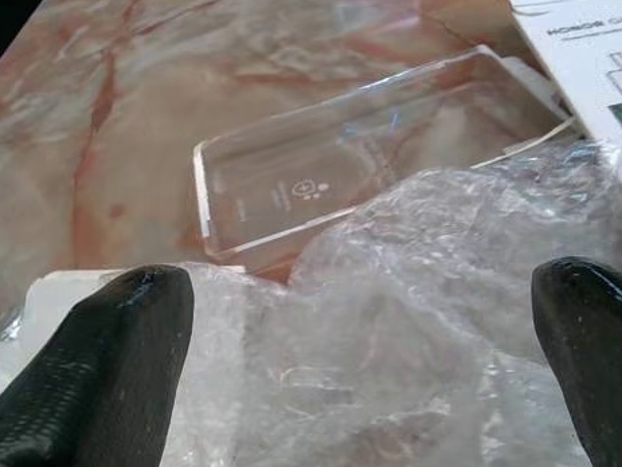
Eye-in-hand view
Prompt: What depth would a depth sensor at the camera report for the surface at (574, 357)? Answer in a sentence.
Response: Its depth is about 8.4 centimeters.

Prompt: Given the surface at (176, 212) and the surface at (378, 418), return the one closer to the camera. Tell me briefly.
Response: Looks like the surface at (378, 418).

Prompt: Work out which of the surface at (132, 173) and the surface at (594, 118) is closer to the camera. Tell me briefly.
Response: Closer: the surface at (594, 118)

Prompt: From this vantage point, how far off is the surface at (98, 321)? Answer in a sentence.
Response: It's roughly 7.1 centimeters from the lens.

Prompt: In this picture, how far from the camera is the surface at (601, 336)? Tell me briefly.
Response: About 7.6 centimeters.

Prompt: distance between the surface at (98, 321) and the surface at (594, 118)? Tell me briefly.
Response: 19.5 centimeters

